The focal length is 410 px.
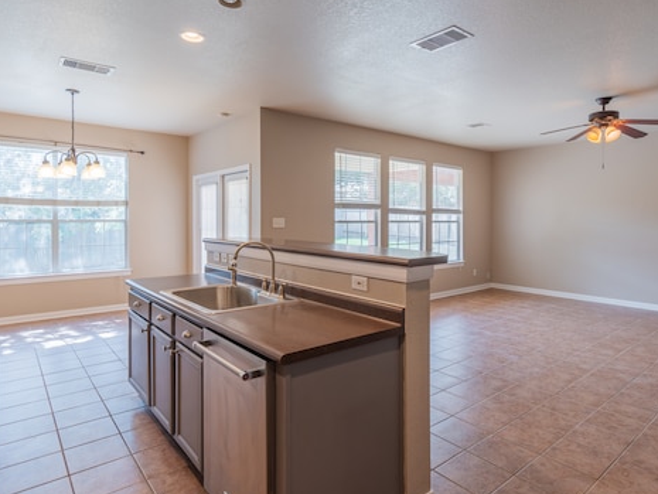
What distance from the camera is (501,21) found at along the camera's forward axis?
103 inches

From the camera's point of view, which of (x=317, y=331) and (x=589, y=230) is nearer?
(x=317, y=331)

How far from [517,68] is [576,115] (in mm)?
2167

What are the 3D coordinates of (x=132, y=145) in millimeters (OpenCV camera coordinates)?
(-2910, -1528, 6193)

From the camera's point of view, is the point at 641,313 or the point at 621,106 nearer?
the point at 621,106

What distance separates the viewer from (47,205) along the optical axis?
5.64 metres

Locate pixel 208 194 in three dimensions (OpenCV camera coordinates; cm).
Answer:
(-182, -81, 632)

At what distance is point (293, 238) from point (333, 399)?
12.1 ft

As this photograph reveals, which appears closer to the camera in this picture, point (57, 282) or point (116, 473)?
point (116, 473)

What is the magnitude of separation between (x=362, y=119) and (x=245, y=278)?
3.20 metres

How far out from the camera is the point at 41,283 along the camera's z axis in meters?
5.65

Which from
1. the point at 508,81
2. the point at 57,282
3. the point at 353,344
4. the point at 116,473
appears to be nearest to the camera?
the point at 353,344

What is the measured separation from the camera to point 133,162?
6.23 m

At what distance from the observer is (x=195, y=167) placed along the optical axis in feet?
21.3

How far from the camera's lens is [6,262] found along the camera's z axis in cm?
547

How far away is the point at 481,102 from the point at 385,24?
230cm

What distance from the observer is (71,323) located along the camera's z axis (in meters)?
5.51

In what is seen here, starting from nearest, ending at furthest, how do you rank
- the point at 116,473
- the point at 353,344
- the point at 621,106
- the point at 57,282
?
the point at 353,344 → the point at 116,473 → the point at 621,106 → the point at 57,282

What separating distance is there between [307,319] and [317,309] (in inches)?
8.4

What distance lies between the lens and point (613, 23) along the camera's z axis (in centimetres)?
260

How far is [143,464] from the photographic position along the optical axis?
2.47 metres

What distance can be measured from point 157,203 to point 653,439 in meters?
6.41

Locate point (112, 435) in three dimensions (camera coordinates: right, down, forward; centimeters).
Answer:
(-139, 121, 279)
